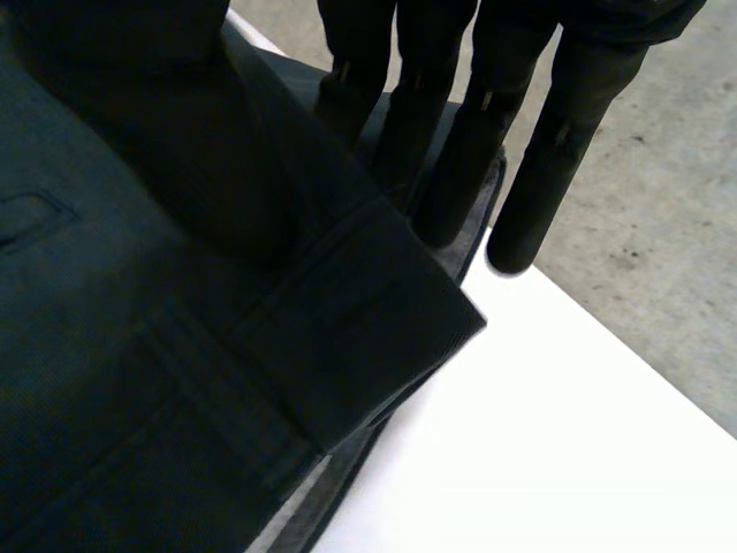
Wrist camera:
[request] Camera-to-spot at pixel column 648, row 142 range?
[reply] 17.8 in
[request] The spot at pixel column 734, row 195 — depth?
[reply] 16.6 in
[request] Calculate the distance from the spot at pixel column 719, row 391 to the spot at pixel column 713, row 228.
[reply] 6.4 in
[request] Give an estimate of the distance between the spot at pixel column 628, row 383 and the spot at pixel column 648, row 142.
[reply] 9.6 in
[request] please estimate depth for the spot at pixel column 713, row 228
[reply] 17.1 in
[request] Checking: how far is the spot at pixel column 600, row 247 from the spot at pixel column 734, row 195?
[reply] 4.8 in
